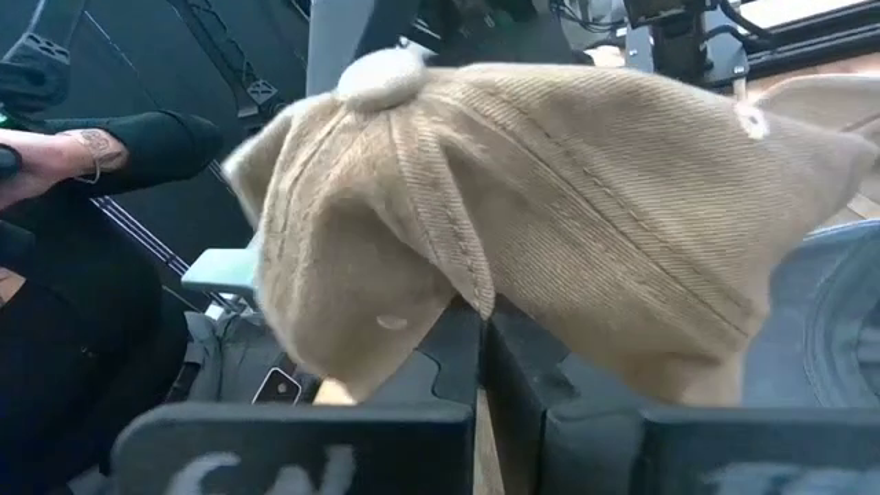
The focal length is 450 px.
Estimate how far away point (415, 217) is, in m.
0.096
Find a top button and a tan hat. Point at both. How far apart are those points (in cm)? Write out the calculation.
Top button: at (382, 80), depth ≈ 10.3 cm
Tan hat: at (591, 191), depth ≈ 10.2 cm
Offset across the image ≈ 5.4 cm
Depth offset = 10.3 - 10.2 = 0.1 cm
Distance = sqrt(offset across the image^2 + depth offset^2) = sqrt(5.4^2 + 0.1^2) = 5.4 cm
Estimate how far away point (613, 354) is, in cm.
10.9
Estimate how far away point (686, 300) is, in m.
0.103
